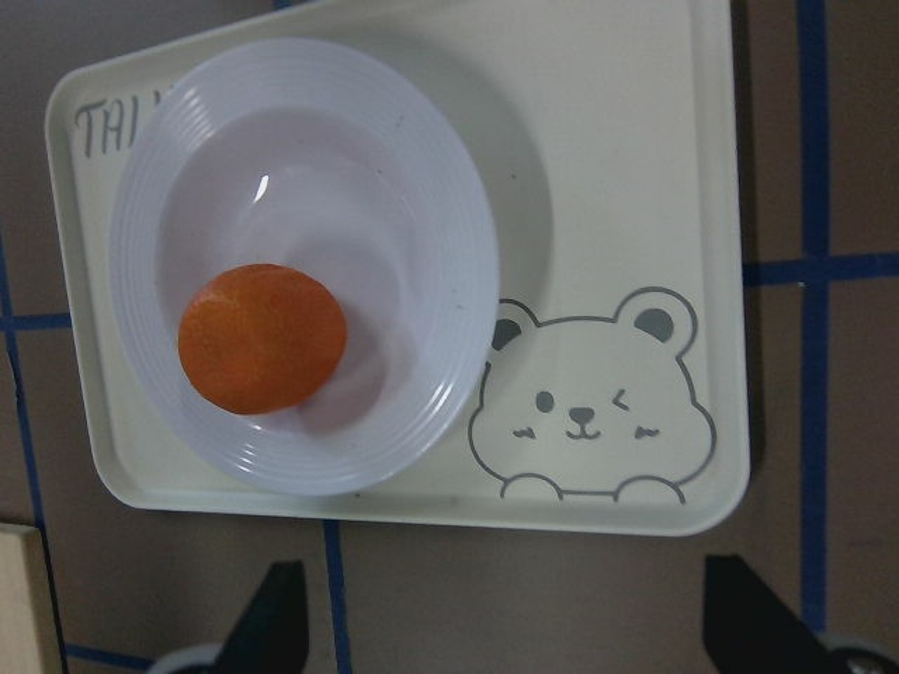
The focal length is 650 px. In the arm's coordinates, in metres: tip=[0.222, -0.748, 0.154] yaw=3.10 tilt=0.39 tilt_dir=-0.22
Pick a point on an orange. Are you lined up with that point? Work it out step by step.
Orange: pixel (263, 329)
Where the gripper would land: (606, 443)
Gap right in the image ~ -0.139 m
Gap up in the image ~ 0.057 m
Image right, in the arm's axes = (cos(yaw), sin(yaw)) = (cos(3.10), sin(3.10)) = (-0.999, 0.042)
Image up, in the arm's axes = (-sin(yaw), cos(yaw)) = (-0.042, -0.999)
Move = gap right * image right + gap up * image up = -0.139 * (-0.999, 0.042) + 0.057 * (-0.042, -0.999) = (0.136, -0.063) m
Target = tip + move = (0.222, -0.748) + (0.136, -0.063) = (0.358, -0.811) m
Distance to move = sqrt(0.136**2 + (-0.063)**2) = 0.150 m
Lined up (within 0.02 m)? 0.150 >= 0.02, so no
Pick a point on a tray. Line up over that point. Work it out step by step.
Tray: pixel (587, 106)
Where the gripper would land: (606, 443)
Gap right in the image ~ -0.004 m
Gap up in the image ~ 0.154 m
Image right, in the arm's axes = (cos(yaw), sin(yaw)) = (cos(3.10), sin(3.10)) = (-0.999, 0.042)
Image up, in the arm's axes = (-sin(yaw), cos(yaw)) = (-0.042, -0.999)
Move = gap right * image right + gap up * image up = -0.004 * (-0.999, 0.042) + 0.154 * (-0.042, -0.999) = (-0.002, -0.154) m
Target = tip + move = (0.222, -0.748) + (-0.002, -0.154) = (0.220, -0.902) m
Distance to move = sqrt((-0.002)**2 + (-0.154)**2) = 0.154 m
Lined up before moving (within 0.02 m)? 0.154 >= 0.02, so no
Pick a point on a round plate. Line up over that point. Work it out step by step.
Round plate: pixel (291, 153)
Where the gripper would land: (606, 443)
Gap right in the image ~ -0.157 m
Gap up in the image ~ 0.148 m
Image right, in the arm's axes = (cos(yaw), sin(yaw)) = (cos(3.10), sin(3.10)) = (-0.999, 0.042)
Image up, in the arm's axes = (-sin(yaw), cos(yaw)) = (-0.042, -0.999)
Move = gap right * image right + gap up * image up = -0.157 * (-0.999, 0.042) + 0.148 * (-0.042, -0.999) = (0.151, -0.154) m
Target = tip + move = (0.222, -0.748) + (0.151, -0.154) = (0.373, -0.902) m
Distance to move = sqrt(0.151**2 + (-0.154)**2) = 0.216 m
Lined up before moving (within 0.02 m)? 0.216 >= 0.02, so no
